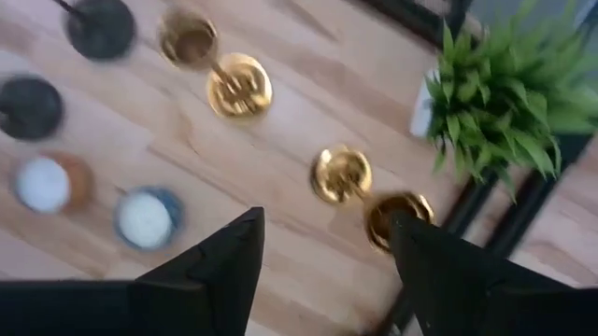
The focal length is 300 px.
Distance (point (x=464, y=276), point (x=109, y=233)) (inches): 14.1
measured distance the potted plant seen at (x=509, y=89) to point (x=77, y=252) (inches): 16.7
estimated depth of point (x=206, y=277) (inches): 2.3
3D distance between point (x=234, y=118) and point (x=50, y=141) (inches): 7.9
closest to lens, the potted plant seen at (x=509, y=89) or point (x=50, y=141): potted plant seen at (x=509, y=89)
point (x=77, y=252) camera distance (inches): 12.9
